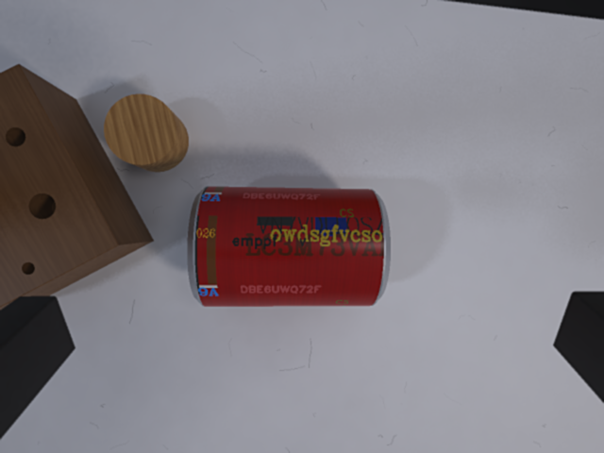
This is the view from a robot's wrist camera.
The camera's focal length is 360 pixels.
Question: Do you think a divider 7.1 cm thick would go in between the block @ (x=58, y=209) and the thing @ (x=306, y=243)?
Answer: No.

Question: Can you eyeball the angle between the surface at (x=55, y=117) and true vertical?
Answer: 0 degrees.

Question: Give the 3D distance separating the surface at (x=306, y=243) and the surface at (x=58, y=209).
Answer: 13.9 cm.

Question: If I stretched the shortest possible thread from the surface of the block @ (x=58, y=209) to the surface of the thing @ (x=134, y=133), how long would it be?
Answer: 1.3 cm.

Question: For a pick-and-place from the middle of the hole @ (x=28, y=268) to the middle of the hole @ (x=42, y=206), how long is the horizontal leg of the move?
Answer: 3.5 cm.

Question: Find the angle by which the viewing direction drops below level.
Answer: 86 degrees.

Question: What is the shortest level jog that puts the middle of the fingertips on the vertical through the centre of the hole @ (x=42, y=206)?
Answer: 14.1 cm.

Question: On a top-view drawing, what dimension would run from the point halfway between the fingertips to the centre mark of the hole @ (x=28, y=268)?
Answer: 14.6 cm.

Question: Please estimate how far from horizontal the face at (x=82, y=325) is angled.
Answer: 0 degrees.

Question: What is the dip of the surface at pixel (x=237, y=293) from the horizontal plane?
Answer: 42 degrees.

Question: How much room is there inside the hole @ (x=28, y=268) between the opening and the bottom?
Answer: 0.9 cm.

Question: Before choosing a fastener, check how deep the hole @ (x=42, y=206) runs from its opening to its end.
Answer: 2.0 cm.

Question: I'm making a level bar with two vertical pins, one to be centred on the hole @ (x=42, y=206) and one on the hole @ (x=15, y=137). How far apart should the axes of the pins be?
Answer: 4.1 cm.

